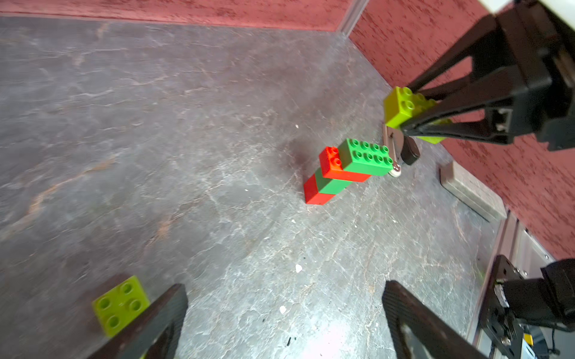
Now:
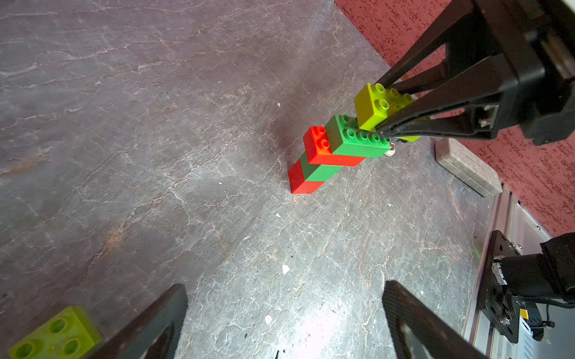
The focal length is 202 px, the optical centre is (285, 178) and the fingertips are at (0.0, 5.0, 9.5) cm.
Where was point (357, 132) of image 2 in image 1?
[364, 153]
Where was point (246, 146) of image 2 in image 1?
[269, 160]
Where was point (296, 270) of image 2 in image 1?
[308, 270]
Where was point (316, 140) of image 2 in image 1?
[330, 158]
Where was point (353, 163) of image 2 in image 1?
[361, 179]
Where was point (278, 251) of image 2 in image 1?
[293, 252]
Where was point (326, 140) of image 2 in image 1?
[338, 159]
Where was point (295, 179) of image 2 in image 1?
[309, 191]
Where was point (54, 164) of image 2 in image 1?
[122, 166]
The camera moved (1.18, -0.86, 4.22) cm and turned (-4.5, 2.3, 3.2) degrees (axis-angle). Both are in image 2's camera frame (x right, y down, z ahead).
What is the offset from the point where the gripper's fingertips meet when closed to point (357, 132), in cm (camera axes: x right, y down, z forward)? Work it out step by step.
Same point in image 1: (364, 153)
Lens distortion: small
Corrected for the turn = (364, 153) rotated by (4.5, -2.3, -3.2) degrees = (354, 133)
Shift in x = 354 − 357 = -3 px, too small to triangulate
Depth by eye ≈ 19.5 cm
Right of the camera ≈ 7.0 cm
Down from the camera ≈ -4.1 cm
From the fingertips = (right, down, depth) − fingertips = (7.0, -4.1, 19.5) − (0.0, 5.0, 9.5) = (7.0, -9.1, 10.0) cm
Is that point where the fingertips would close? no
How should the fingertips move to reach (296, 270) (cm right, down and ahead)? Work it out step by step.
Same point in image 1: (308, 270)
Lens distortion: small
Corrected for the turn = (308, 270) rotated by (4.5, -2.3, -3.2) degrees = (304, 250)
Shift in y = 250 − 270 = -20 px
Pixels from centre = 250 − 178 = 72 px
Depth = (focal length × move down − pixels from centre × move ahead) ÷ shift = (202 × (-0.86) − 72 × 4.22) ÷ (-20) = (-173.72 − 303.84) ÷ (-20) = -477.56 ÷ (-20) = 23.9 cm
Right of the camera ≈ 1.3 cm
Down from the camera ≈ 10.3 cm
From the fingertips = (right, down, depth) − fingertips = (1.3, 10.3, 23.9) − (0.0, 5.0, 9.5) = (1.3, 5.3, 14.4) cm
Is that point where the fingertips would close? no
